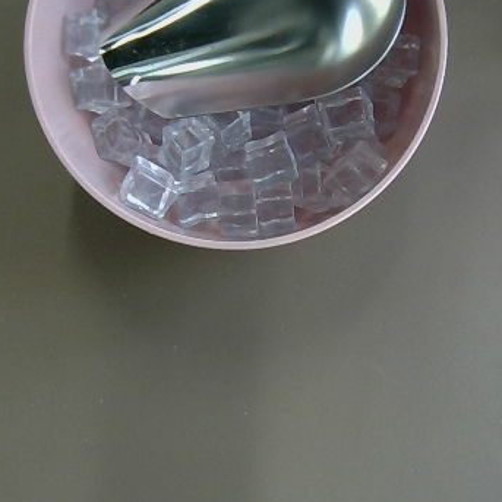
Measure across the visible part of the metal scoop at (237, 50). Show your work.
Physical size ≈ 13.6 cm
Endpoints: (101, 50), (388, 50)
Apparent size = 388 − 101 = 287 px
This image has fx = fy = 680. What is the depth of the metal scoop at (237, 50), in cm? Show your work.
Distance from the camera = focal length × physical size ÷ apparent size = 680 × 13.6 ÷ 287 = 32.2 cm
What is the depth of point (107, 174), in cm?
34.2
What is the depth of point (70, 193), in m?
0.41
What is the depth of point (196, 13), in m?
0.31
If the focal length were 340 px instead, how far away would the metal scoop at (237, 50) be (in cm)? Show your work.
Distance from the camera = focal length × physical size ÷ apparent size = 340 × 13.6 ÷ 287 = 16.1 cm
